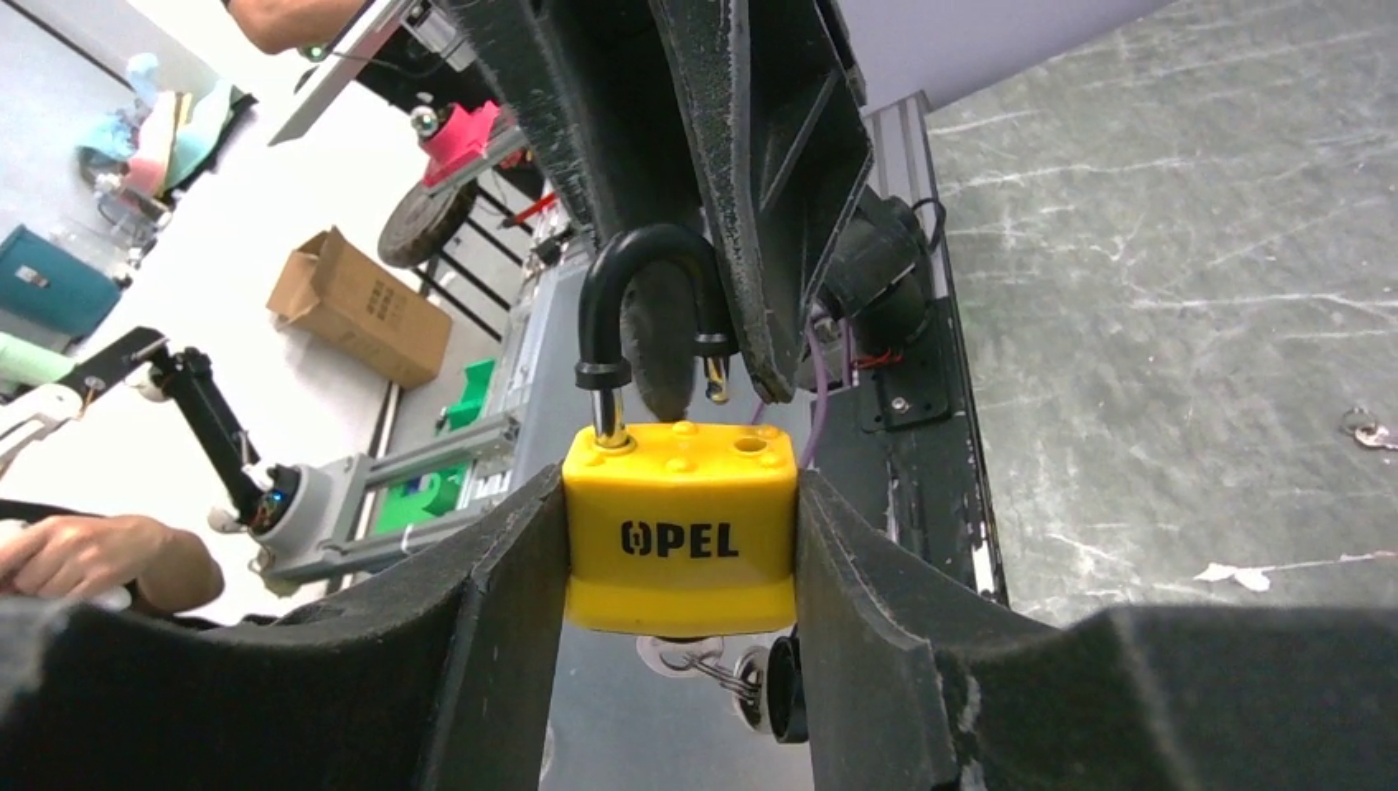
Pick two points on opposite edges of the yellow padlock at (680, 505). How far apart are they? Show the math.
Real size ≈ 4.1 cm
Edge pixels: (680, 422), (680, 636)
Size in the image = 636 − 422 = 214 px
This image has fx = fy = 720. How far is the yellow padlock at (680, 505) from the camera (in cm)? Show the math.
Depth = focal length × real size / size in the image = 720 × 4.1 / 214 = 13.8 cm
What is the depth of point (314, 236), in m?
2.71
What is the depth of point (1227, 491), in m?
0.41
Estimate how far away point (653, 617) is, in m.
0.14
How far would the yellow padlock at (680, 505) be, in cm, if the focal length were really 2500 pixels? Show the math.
Depth = focal length × real size / size in the image = 2500 × 4.1 / 214 = 47.9 cm
